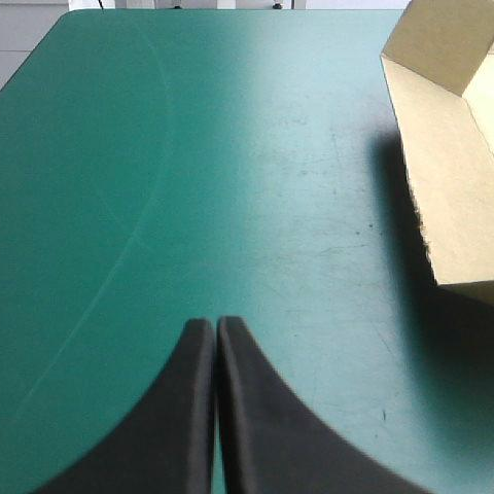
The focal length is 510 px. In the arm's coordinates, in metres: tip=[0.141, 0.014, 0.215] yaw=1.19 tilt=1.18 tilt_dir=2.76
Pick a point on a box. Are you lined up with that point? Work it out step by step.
Box: pixel (466, 185)
Where the gripper would land if lowered vertically: below the image
Offset right in the image ≈ 0.183 m
Offset up in the image ≈ 0.215 m
Image right, in the arm's axes = (cos(yaw), sin(yaw)) = (cos(1.19), sin(1.19)) = (0.372, 0.928)
Image up, in the arm's axes = (-sin(yaw), cos(yaw)) = (-0.928, 0.372)
Move = offset right × image right + offset up × image up = 0.183 × (0.372, 0.928) + 0.215 × (-0.928, 0.372) = (-0.131, 0.250) m
Target = tip + move = (0.141, 0.014) + (-0.131, 0.250) = (0.010, 0.264) m
Distance to move = √((-0.131)² + 0.250²) = 0.282 m
Lined up (within 0.02 m)? 0.282 ≥ 0.02, so no
